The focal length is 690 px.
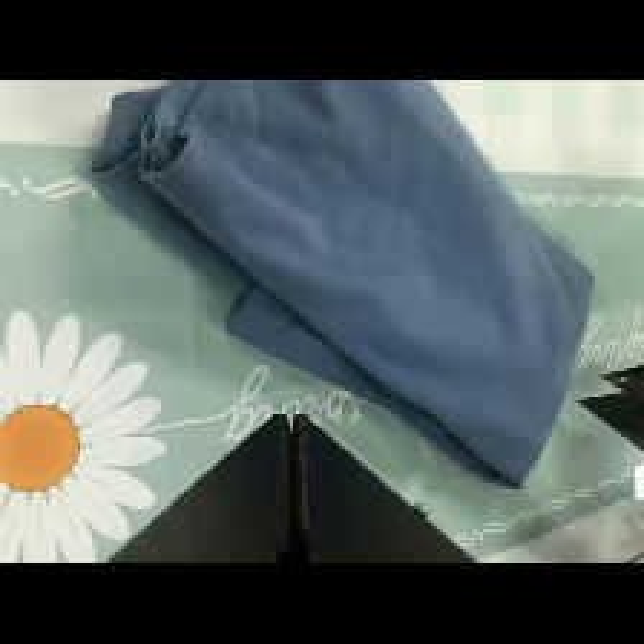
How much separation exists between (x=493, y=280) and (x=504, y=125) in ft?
0.410

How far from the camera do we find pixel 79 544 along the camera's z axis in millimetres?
309

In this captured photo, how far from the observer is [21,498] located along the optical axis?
29.5cm

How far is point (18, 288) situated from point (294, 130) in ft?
0.522

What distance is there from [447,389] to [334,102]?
177mm

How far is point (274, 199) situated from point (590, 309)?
31.6 centimetres

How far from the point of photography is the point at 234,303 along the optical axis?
359mm

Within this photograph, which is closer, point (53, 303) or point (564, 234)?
point (53, 303)

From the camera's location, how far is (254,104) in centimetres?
34.8

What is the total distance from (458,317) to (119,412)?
0.208 metres

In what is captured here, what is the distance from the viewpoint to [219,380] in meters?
0.353

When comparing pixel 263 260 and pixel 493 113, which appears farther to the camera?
pixel 493 113

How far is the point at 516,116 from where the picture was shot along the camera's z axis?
1.605 ft

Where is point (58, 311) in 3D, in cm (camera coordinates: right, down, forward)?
(-10.7, -0.9, 30.7)

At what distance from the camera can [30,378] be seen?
11.74 inches

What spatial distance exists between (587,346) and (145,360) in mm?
368

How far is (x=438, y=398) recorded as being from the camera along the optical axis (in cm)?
40.9

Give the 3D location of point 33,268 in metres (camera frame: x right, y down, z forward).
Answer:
(-0.116, -0.028, 0.301)

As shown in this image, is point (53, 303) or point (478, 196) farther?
point (478, 196)

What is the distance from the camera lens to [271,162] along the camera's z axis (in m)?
0.351

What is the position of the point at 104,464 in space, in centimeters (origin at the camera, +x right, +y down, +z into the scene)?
(-8.9, 6.0, 31.6)
